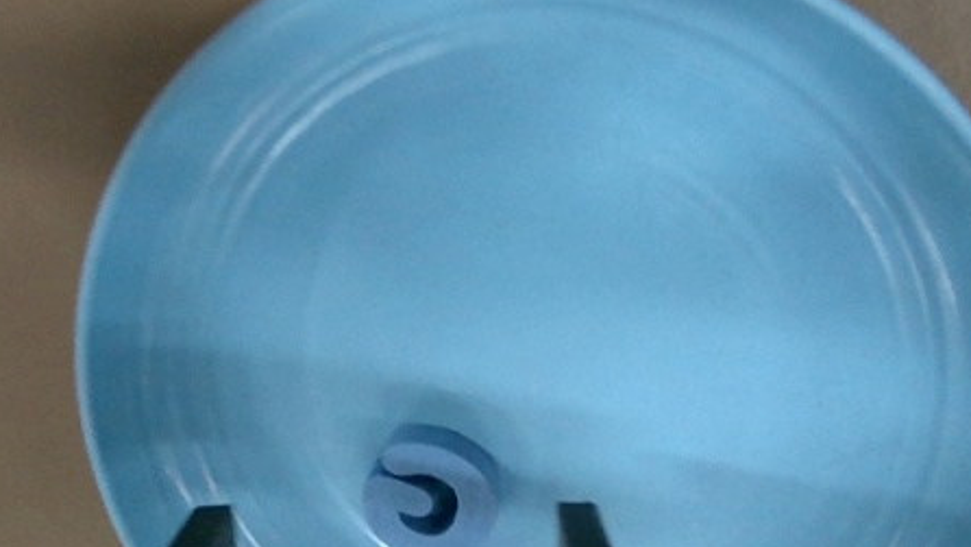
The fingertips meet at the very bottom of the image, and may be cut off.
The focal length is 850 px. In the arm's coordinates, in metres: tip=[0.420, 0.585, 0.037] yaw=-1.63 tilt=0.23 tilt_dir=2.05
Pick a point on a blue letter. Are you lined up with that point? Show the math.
Blue letter: at (429, 491)
Spot straight below the gripper: (431, 455)
Error right in the image ≈ 0.000 m
Error up in the image ≈ -0.010 m
Image right, in the arm's axes = (cos(yaw), sin(yaw)) = (cos(-1.63), sin(-1.63)) = (-0.059, -0.998)
Image up, in the arm's axes = (-sin(yaw), cos(yaw)) = (0.998, -0.059)
Move = error right × image right + error up × image up = 0.000 × (-0.059, -0.998) + (-0.010) × (0.998, -0.059) = (-0.010, 0.001) m
Target = tip + move = (0.420, 0.585) + (-0.010, 0.001) = (0.410, 0.586) m
Distance to move = √((-0.010)² + 0.001²) = 0.010 m
Lined up (within 0.02 m)? 0.010 < 0.02, so yes
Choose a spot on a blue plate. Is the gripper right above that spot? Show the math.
Blue plate: at (797, 249)
Spot straight below the gripper: (431, 455)
Error right in the image ≈ 0.078 m
Error up in the image ≈ 0.050 m
Image right, in the arm's axes = (cos(yaw), sin(yaw)) = (cos(-1.63), sin(-1.63)) = (-0.059, -0.998)
Image up, in the arm's axes = (-sin(yaw), cos(yaw)) = (0.998, -0.059)
Move = error right × image right + error up × image up = 0.078 × (-0.059, -0.998) + 0.050 × (0.998, -0.059) = (0.045, -0.081) m
Target = tip + move = (0.420, 0.585) + (0.045, -0.081) = (0.465, 0.504) m
Distance to move = √(0.045² + (-0.081)²) = 0.093 m
Lined up (within 0.02 m)? 0.093 ≥ 0.02, so no
